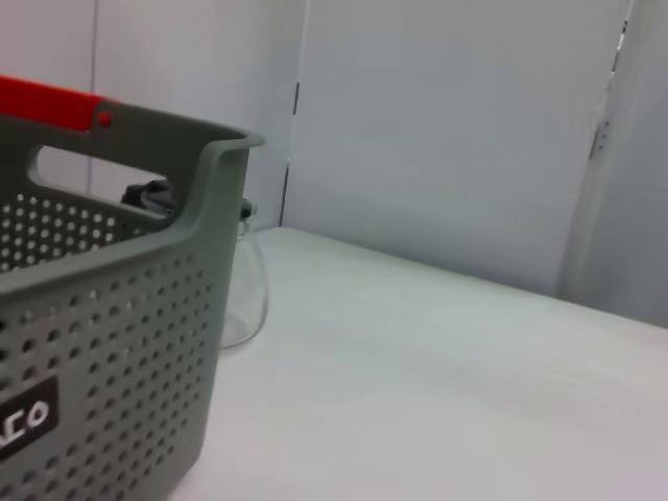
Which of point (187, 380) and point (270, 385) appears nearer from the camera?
point (187, 380)

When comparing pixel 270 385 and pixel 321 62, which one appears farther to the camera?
pixel 321 62

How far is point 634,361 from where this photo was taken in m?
0.641

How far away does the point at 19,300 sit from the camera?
7.88 inches

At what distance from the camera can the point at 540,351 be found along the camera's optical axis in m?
0.631

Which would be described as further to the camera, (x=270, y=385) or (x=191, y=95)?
(x=191, y=95)

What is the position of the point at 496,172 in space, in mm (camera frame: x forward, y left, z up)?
(849, -224, 109)

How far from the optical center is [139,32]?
23.54 inches

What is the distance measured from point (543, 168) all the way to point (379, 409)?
489 mm

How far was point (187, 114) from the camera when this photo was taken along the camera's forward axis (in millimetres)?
693

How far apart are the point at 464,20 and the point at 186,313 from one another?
2.181 feet

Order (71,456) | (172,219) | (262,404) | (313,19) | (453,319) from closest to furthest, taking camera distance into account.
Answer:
(71,456) → (172,219) → (262,404) → (453,319) → (313,19)

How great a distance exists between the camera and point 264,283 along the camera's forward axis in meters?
0.567

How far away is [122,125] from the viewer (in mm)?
383

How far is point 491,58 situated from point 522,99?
0.217 feet

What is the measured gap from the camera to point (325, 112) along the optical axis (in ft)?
2.980

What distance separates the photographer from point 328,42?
2.911 feet

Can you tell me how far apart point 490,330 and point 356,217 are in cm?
31.8

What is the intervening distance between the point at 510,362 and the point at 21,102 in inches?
17.77

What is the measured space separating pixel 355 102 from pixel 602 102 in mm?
317

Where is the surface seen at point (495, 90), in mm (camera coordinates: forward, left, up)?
(828, -217, 213)

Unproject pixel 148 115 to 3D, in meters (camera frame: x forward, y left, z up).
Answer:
(0.374, 0.104, 0.081)

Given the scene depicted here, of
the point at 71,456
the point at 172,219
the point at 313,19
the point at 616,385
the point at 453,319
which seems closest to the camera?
the point at 71,456
